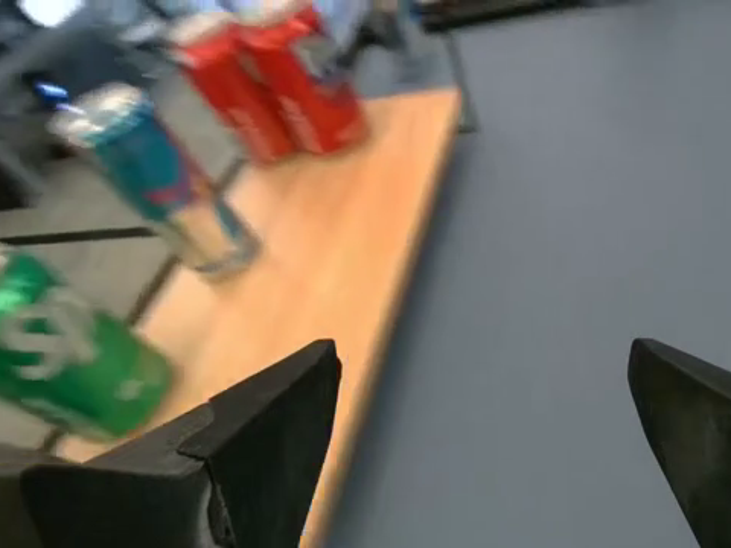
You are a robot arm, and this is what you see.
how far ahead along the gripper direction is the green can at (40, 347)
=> 4.6in.
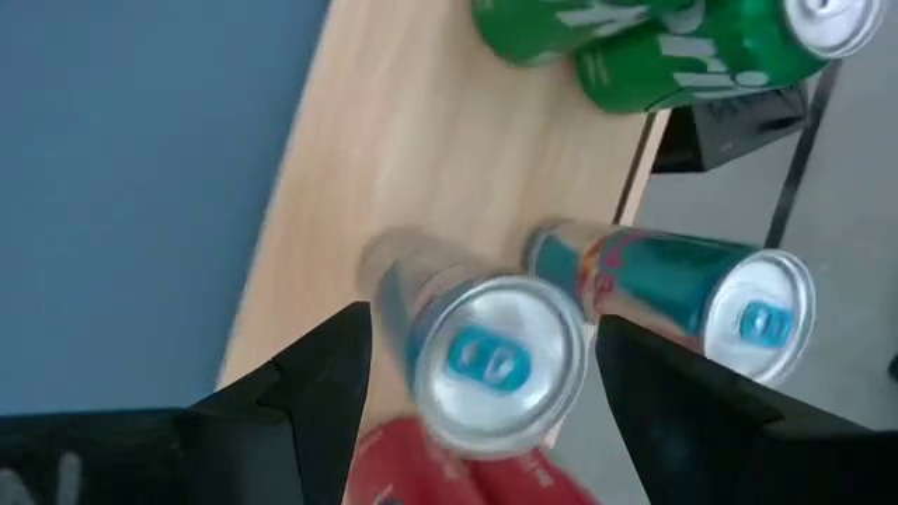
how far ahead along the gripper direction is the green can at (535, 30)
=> 4.9in.
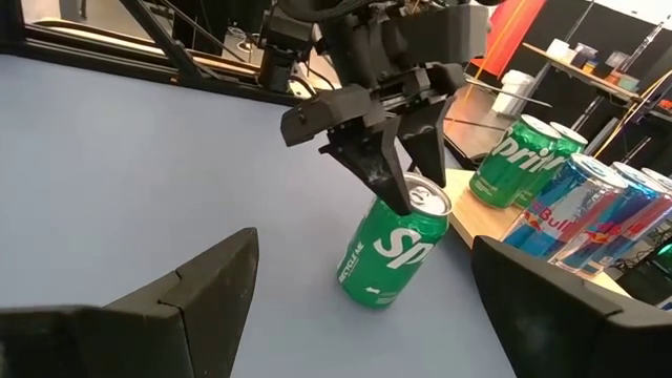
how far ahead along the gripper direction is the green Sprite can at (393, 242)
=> 5.5in.
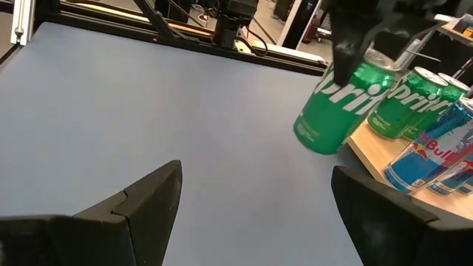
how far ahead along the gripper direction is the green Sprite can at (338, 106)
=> 5.6in.
